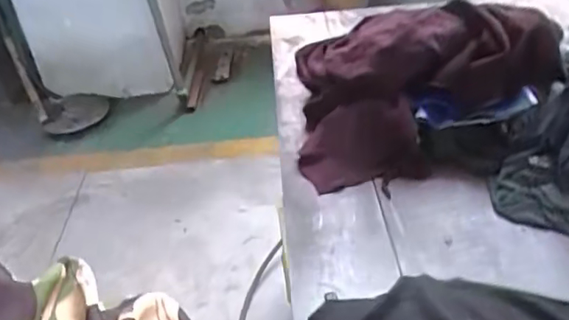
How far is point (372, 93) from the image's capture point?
2.248ft

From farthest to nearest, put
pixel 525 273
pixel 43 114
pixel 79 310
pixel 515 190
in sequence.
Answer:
pixel 43 114 > pixel 515 190 > pixel 525 273 > pixel 79 310

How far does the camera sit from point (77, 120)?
6.082 ft

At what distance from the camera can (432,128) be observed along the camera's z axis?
0.64 meters

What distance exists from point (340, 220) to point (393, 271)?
92 millimetres

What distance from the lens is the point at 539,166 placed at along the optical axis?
0.58m

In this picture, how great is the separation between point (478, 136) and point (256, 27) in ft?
5.80

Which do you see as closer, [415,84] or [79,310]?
[79,310]

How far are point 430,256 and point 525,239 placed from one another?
0.10m

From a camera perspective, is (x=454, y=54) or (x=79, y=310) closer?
(x=79, y=310)

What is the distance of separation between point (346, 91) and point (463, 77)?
0.466 feet

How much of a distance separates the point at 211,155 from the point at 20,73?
718mm

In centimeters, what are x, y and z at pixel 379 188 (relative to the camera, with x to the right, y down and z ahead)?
(10.7, 3.2, 62.3)

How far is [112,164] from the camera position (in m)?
1.77

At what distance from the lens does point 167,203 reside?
1687 mm

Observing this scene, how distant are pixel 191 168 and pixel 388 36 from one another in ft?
3.65

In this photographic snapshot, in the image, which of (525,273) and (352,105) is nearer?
(525,273)

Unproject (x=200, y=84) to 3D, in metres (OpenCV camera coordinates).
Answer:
(-0.359, -0.324, 2.361)

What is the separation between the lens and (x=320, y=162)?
65.3 centimetres

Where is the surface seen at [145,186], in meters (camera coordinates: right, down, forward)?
(-0.434, 0.084, 1.725)

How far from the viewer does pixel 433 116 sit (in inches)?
25.58

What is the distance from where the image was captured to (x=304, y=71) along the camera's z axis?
0.81 m

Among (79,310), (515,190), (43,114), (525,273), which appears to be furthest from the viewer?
(43,114)
